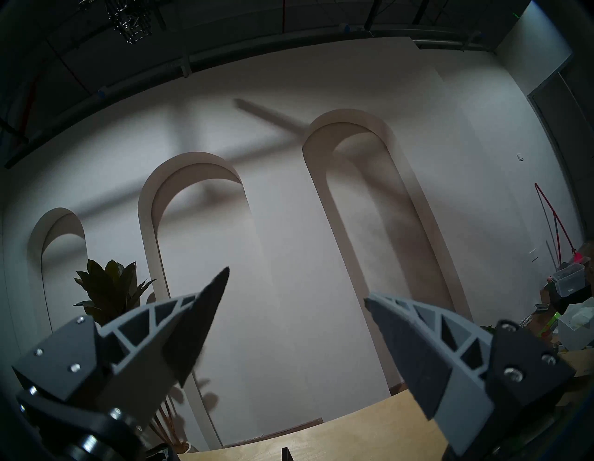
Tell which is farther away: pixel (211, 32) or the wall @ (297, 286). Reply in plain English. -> Pixel (211, 32) is more distant.
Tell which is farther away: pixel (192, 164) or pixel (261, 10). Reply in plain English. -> Pixel (261, 10) is more distant.
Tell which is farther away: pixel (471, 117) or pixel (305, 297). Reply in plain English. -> Pixel (471, 117) is more distant.
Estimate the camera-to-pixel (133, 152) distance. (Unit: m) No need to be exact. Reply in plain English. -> I'd estimate 1.6 m.
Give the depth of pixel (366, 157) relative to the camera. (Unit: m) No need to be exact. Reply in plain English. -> It's roughly 1.9 m from the lens.
